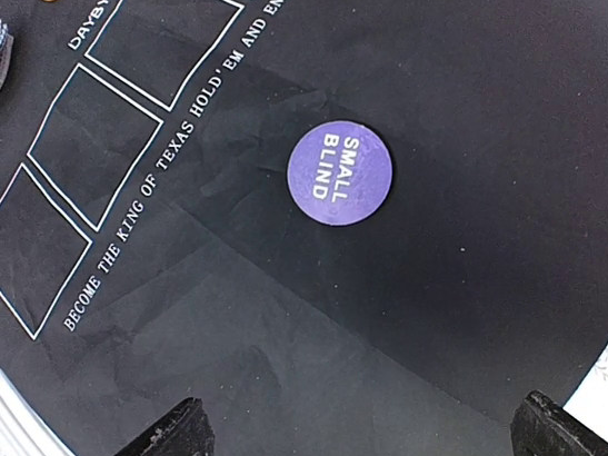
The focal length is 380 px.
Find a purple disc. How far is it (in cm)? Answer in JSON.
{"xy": [339, 174], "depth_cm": 16.7}
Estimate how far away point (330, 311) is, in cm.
16.7
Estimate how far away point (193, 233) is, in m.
0.17
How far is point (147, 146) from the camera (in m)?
0.18
